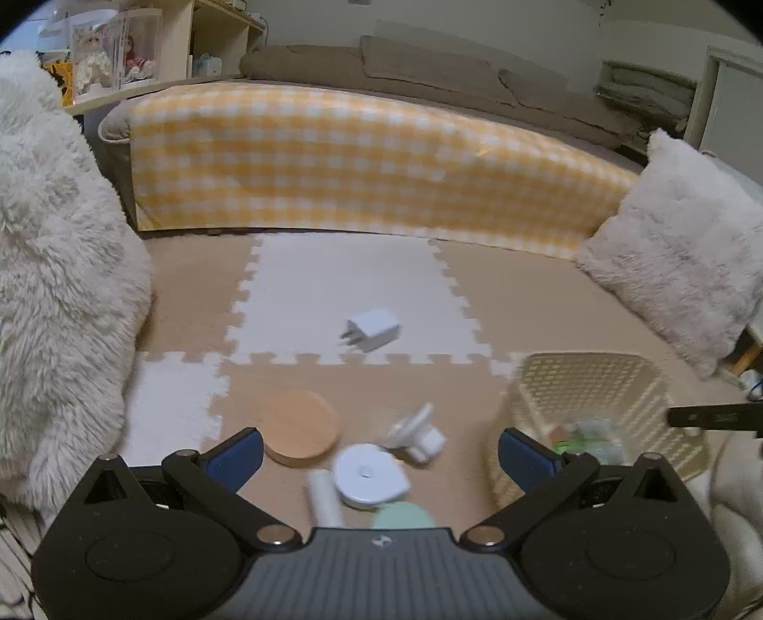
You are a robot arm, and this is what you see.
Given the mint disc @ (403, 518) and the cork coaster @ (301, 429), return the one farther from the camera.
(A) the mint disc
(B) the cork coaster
B
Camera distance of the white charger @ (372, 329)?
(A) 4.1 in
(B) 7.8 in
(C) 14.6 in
C
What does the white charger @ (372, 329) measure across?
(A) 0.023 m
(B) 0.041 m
B
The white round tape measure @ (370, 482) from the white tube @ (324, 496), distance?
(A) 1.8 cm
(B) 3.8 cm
B
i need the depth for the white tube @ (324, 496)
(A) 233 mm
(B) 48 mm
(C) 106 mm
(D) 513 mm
A
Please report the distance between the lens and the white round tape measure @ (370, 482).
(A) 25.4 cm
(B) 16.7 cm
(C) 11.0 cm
A
